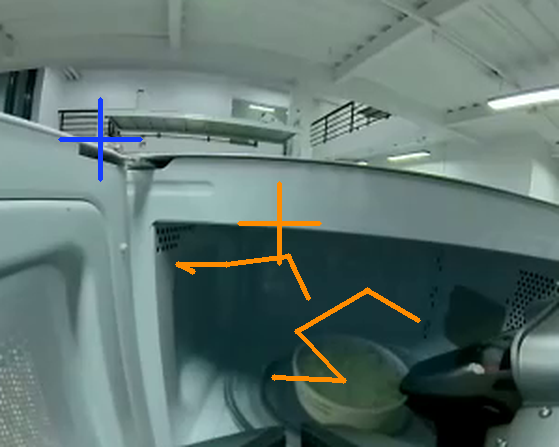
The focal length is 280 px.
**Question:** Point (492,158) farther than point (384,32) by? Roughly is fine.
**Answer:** Around 1475 mm deeper.

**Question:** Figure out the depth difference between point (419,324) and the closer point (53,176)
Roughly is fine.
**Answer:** It's 295 mm farther away.

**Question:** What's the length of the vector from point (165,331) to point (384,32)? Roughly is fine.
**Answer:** Best guess: 3338 mm.

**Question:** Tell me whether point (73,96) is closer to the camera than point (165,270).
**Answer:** no

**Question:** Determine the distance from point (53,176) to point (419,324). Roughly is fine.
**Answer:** Roughly 444 mm in a straight line.

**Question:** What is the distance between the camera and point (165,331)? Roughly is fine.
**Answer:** Point (165,331) sits about 161 mm away.

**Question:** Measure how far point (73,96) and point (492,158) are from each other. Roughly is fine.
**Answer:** It's about 7200 mm.

